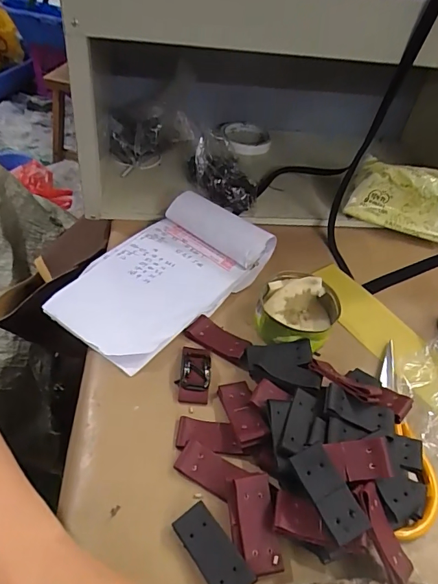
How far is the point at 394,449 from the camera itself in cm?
34.3

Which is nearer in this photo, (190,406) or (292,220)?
(190,406)

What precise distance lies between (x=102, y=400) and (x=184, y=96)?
1.732 ft

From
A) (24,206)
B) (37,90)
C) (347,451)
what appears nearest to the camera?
(347,451)

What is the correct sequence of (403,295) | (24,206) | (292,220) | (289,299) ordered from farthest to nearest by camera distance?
1. (24,206)
2. (292,220)
3. (403,295)
4. (289,299)

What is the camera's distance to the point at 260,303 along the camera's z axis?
43.7 cm

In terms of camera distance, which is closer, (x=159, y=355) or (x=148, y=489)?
(x=148, y=489)

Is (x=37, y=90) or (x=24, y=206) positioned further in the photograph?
(x=37, y=90)

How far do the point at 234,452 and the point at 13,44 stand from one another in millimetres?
1760

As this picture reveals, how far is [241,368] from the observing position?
0.410 metres

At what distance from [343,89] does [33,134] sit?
1454 mm

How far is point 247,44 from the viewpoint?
378mm

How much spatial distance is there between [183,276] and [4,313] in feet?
0.993

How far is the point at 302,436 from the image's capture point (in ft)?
1.098

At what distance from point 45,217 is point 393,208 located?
26.48 inches

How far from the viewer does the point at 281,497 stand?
30.8 centimetres

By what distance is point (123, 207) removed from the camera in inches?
21.54

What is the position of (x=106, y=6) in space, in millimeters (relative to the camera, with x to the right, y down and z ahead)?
(-84, -213, 314)

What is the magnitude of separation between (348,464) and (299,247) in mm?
311

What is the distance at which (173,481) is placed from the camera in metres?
0.330

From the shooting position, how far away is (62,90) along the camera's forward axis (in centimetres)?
125.8

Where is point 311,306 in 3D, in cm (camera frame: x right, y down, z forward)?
(10.0, 1.6, 45.6)

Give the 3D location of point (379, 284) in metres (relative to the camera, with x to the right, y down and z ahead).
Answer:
(0.196, -0.009, 0.514)
